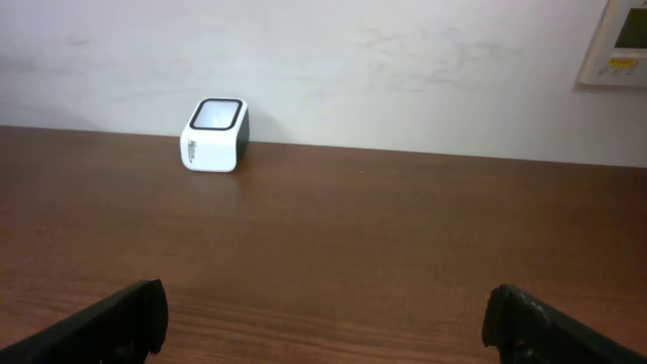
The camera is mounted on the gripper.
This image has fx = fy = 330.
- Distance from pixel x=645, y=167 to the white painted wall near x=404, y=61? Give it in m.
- 0.478 meters
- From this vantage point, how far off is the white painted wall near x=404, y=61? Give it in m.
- 0.548 meters
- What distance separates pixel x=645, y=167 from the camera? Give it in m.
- 0.585 meters
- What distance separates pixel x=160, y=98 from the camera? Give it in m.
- 0.632 meters
